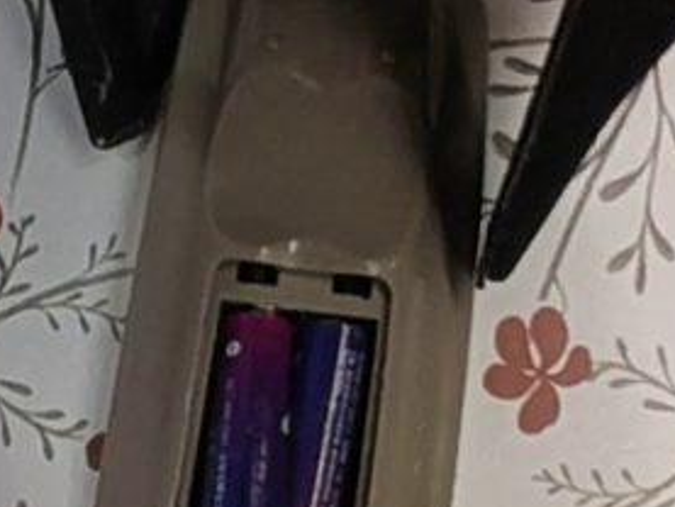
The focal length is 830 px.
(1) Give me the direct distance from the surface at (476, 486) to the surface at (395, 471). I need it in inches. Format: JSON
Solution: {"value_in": 1.0}
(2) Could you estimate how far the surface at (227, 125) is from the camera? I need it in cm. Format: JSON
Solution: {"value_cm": 11.5}
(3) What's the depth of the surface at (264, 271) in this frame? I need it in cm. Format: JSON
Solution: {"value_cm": 11.1}
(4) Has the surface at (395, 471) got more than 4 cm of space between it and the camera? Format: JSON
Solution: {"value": true}
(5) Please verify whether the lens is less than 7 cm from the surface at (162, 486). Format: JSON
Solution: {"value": false}
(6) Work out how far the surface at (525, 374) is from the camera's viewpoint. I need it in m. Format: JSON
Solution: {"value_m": 0.130}
